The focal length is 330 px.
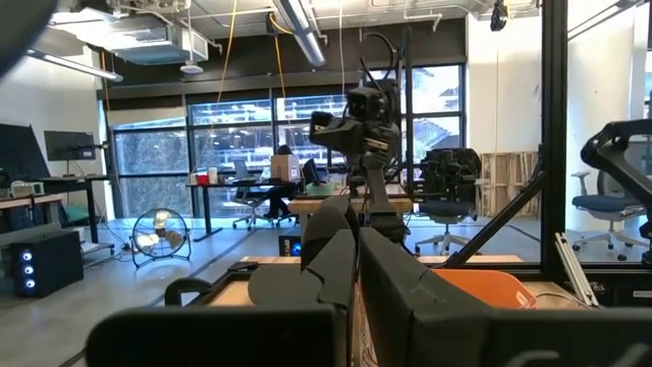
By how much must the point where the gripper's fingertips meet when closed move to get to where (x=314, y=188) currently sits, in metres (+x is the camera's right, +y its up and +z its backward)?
(-0.117, 0.009, -2.453)

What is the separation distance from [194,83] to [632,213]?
5.506 meters

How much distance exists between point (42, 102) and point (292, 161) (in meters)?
3.298

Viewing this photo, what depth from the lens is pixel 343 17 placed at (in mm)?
4203

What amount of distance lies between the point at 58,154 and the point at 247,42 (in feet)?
9.048

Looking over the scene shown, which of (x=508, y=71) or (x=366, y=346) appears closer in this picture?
(x=366, y=346)

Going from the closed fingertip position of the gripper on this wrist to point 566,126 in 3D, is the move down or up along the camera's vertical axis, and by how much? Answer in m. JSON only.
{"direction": "up", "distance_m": 0.143}

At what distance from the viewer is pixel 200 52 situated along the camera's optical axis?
4.652 meters

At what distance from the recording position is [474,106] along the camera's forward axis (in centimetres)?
433.8

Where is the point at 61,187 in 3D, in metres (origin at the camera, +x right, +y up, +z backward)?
(-2.772, -0.003, -3.394)

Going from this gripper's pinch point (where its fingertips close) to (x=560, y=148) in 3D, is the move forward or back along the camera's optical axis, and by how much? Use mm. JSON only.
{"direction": "forward", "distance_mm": 567}

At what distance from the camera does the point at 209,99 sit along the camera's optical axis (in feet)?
16.234

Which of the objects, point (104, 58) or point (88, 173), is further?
point (104, 58)

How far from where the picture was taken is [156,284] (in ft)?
9.811

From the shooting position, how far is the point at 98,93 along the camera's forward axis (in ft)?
16.103

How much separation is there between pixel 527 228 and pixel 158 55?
17.578 ft

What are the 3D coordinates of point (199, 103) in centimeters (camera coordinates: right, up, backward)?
(-195.0, 125.9, -497.4)

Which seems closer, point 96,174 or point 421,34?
point 96,174

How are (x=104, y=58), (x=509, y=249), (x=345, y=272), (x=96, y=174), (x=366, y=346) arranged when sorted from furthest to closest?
(x=104, y=58) → (x=96, y=174) → (x=509, y=249) → (x=366, y=346) → (x=345, y=272)

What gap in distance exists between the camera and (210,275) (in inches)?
122.09

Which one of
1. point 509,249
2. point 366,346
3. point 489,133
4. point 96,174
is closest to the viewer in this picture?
point 366,346

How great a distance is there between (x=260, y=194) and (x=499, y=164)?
313.8 cm

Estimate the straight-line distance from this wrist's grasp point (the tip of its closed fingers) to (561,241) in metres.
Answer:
0.751

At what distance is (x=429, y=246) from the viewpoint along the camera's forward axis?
335.3 cm

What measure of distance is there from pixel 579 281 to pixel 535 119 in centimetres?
419.9

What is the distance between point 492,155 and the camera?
169.40 inches

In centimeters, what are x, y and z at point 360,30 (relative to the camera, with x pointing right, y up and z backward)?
(44.3, 216.1, -453.4)
